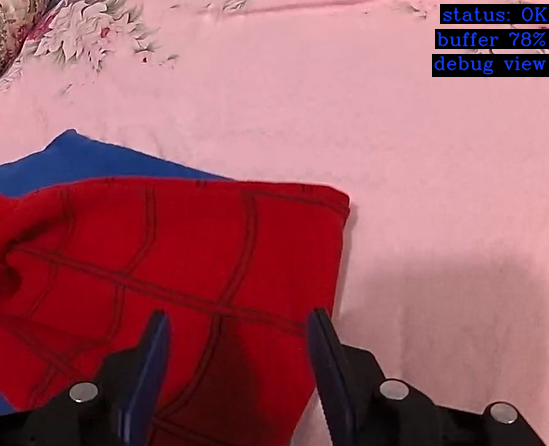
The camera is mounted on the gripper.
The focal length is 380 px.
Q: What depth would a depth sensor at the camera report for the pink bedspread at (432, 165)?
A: It's roughly 0.200 m from the lens.
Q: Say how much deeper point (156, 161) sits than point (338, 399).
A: 0.141 m.
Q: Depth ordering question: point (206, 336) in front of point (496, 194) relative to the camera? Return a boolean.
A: true
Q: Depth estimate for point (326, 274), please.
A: Roughly 0.162 m.
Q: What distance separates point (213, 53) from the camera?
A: I'd estimate 0.296 m.
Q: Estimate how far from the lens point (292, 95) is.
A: It's roughly 0.250 m from the lens.
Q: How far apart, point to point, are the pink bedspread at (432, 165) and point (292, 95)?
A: About 0.106 m.
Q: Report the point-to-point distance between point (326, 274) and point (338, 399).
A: 0.084 m or so.
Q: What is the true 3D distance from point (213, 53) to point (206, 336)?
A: Best guess: 0.240 m.
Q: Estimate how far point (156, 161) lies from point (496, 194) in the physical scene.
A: 0.197 m
